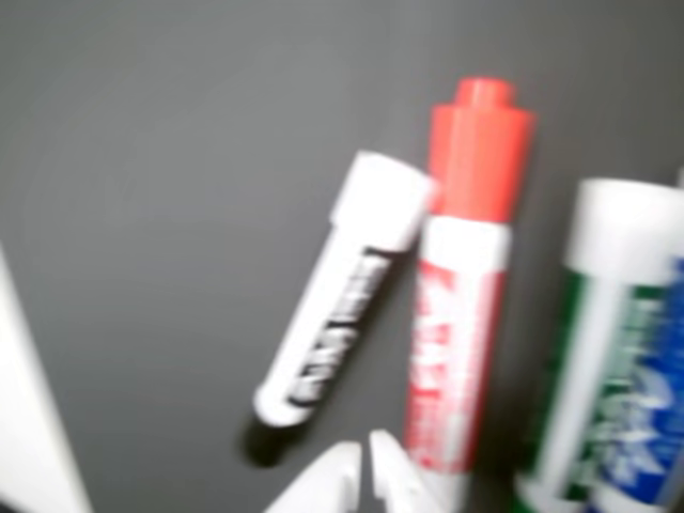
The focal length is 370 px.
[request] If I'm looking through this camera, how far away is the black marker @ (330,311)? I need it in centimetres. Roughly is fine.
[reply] I'd say 11 centimetres.
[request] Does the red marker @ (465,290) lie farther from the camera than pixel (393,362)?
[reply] no
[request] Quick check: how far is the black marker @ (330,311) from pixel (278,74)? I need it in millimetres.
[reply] They're about 74 millimetres apart.
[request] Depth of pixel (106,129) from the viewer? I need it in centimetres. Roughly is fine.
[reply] It's roughly 14 centimetres from the lens.
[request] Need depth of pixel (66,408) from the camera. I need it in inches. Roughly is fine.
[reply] Its depth is about 9 inches.
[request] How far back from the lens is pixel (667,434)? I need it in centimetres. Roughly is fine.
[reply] That's 8 centimetres.
